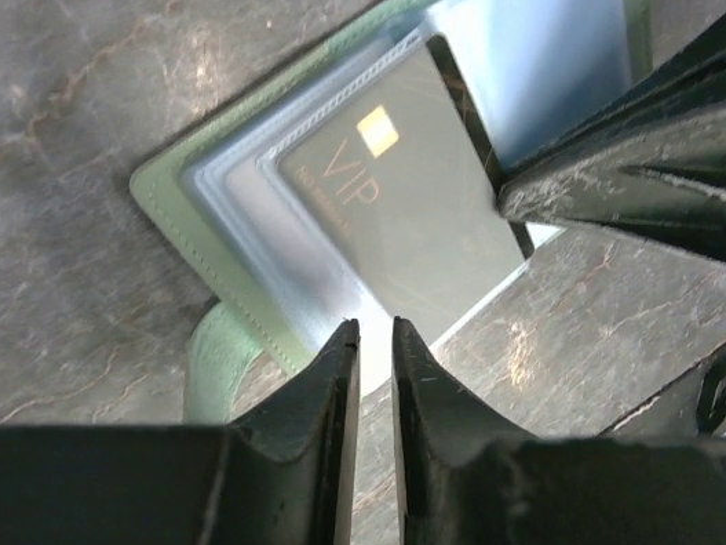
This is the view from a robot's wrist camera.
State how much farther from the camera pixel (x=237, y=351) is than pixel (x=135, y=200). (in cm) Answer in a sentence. Behind pixel (x=135, y=200), at a greater camera distance, sits pixel (x=237, y=351), by 2.5 centimetres.
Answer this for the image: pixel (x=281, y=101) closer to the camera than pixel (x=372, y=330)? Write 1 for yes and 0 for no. 1
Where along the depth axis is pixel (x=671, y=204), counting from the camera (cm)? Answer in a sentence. The range from the camera to pixel (x=671, y=204) is 15.5 centimetres.
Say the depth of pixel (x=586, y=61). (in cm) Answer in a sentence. The photo places pixel (x=586, y=61) at a depth of 16.4 centimetres.
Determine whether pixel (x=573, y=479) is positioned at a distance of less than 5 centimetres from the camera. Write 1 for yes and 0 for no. 1
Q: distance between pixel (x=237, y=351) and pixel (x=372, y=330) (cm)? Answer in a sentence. distance from pixel (x=237, y=351) to pixel (x=372, y=330) is roughly 4.1 centimetres
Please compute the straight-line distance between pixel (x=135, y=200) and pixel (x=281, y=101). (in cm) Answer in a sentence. Measured point to point, pixel (x=135, y=200) and pixel (x=281, y=101) are 4.1 centimetres apart.
